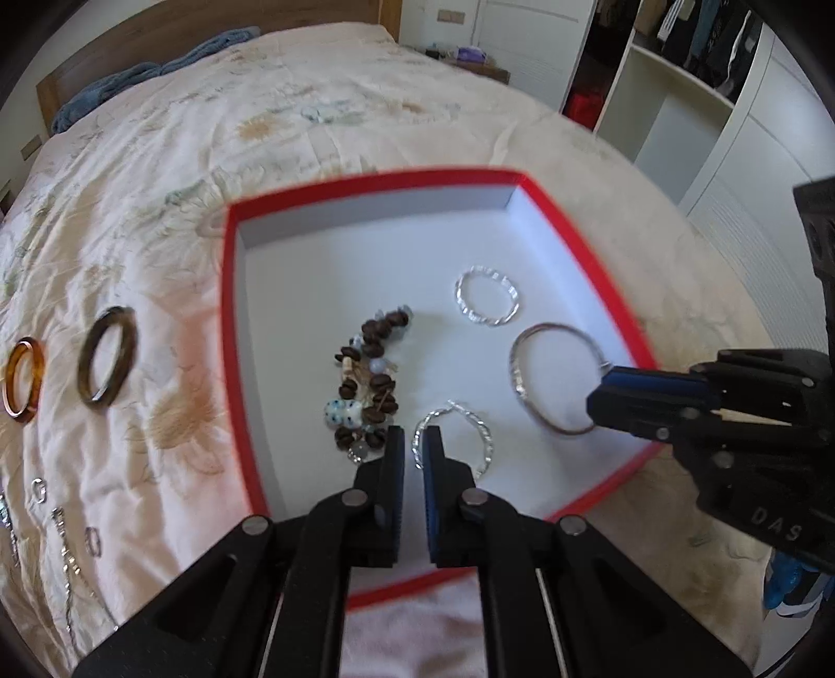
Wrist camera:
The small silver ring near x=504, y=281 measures 41 millimetres across.
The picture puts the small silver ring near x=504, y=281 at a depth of 194 millimetres.
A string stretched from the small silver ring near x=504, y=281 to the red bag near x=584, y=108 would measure 1486 millimetres.
